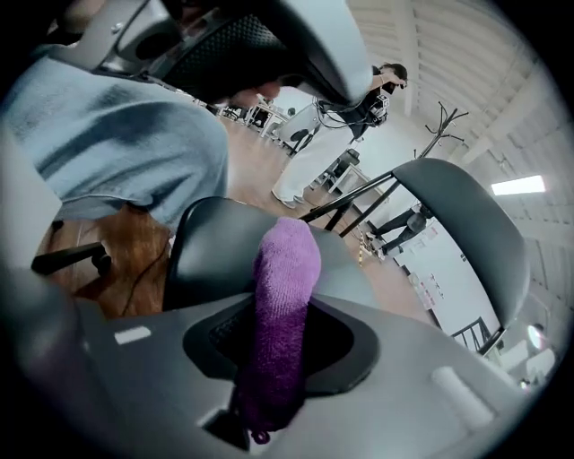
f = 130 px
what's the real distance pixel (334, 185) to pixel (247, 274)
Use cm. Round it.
287 cm

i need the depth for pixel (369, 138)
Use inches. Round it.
98 in

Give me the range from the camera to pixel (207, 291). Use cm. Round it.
10 cm

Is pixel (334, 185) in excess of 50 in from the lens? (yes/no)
yes

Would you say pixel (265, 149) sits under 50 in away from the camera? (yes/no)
no

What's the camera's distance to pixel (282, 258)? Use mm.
92 mm

